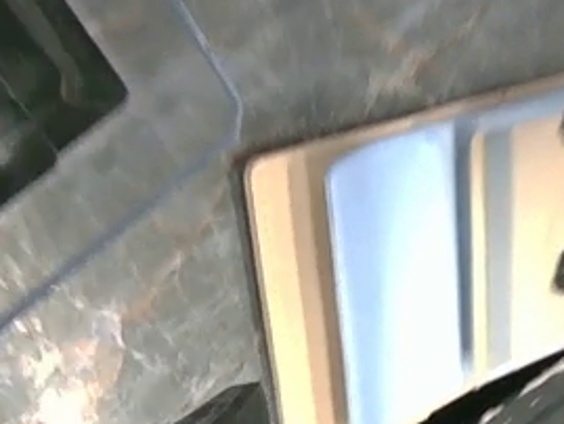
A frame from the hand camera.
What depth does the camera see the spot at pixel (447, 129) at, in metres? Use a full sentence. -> The range from the camera to the spot at pixel (447, 129) is 0.286m.
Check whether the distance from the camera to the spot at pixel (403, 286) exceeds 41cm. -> No.
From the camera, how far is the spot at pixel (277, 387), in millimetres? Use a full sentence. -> In camera coordinates, the spot at pixel (277, 387) has a depth of 267mm.
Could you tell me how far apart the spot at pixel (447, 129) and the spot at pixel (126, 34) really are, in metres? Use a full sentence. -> Between the spot at pixel (447, 129) and the spot at pixel (126, 34), the distance is 0.104m.
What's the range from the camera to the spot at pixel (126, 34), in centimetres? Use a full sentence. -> The range from the camera to the spot at pixel (126, 34) is 23.0cm.
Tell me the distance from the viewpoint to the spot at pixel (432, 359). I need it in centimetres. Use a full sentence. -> From the viewpoint of this photo, the spot at pixel (432, 359) is 30.1cm away.
